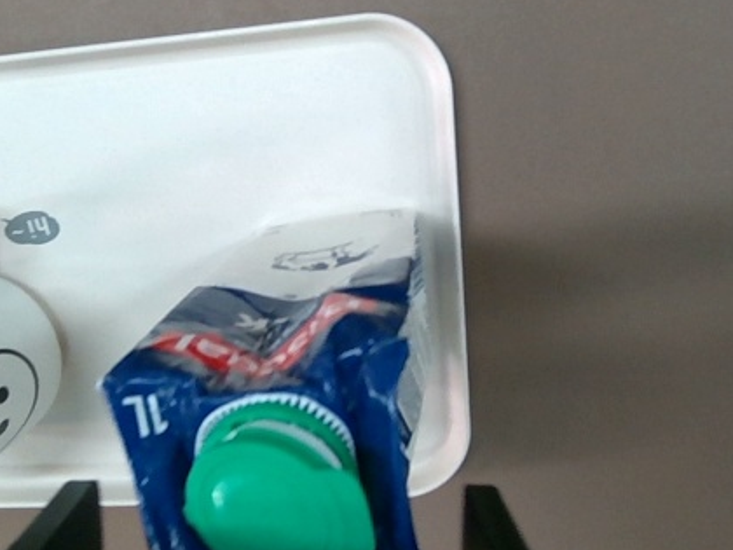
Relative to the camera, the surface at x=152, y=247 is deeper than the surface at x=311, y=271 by 4.0 inches.
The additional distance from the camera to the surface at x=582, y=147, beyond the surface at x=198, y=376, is 6.7 inches.
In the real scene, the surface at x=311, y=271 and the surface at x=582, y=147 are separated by 5.9 inches, point to point.
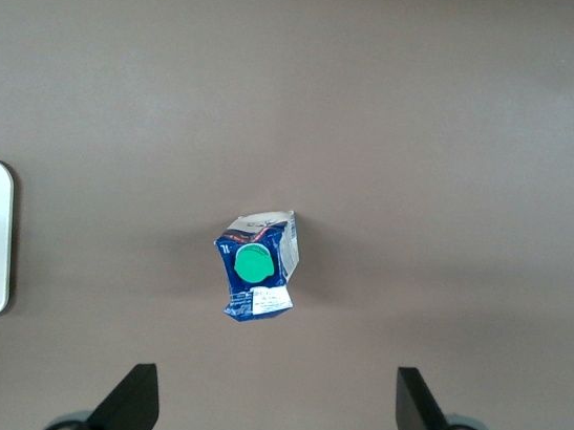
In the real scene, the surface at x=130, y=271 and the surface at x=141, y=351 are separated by 4.7 inches, point to point.
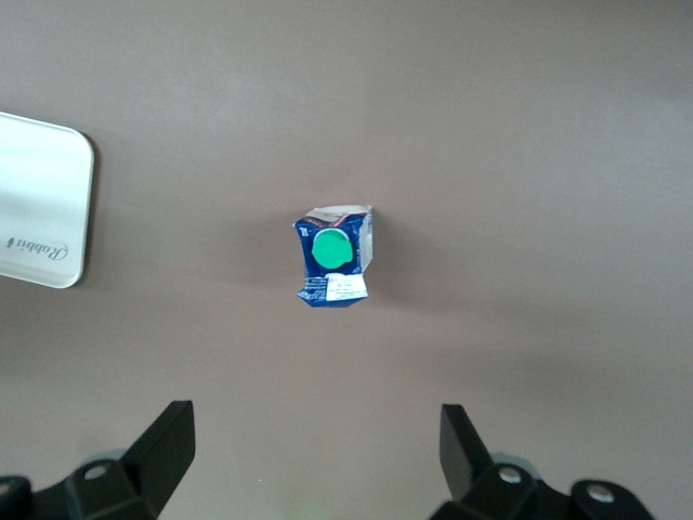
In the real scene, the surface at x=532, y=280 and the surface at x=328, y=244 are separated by 12.8 inches, point to point.
